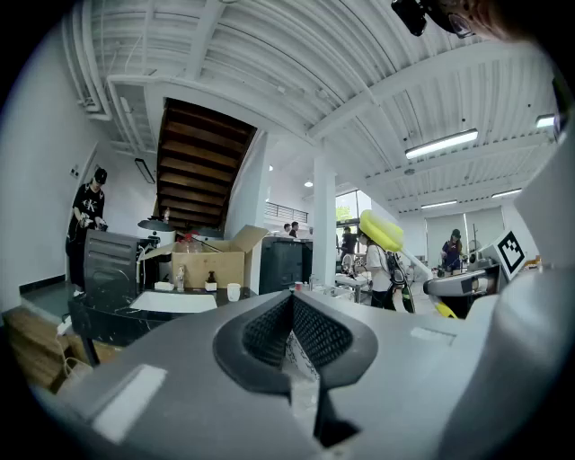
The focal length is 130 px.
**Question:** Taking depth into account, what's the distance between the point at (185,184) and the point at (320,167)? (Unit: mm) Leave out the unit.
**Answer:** 2169

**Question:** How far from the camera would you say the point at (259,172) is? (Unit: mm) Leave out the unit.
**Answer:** 1524

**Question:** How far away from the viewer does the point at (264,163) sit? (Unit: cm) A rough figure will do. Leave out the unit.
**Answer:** 150

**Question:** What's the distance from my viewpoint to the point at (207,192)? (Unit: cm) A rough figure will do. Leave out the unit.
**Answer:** 222

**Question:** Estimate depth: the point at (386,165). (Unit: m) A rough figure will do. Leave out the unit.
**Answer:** 2.36

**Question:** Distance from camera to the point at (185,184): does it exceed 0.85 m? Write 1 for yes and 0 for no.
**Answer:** 1

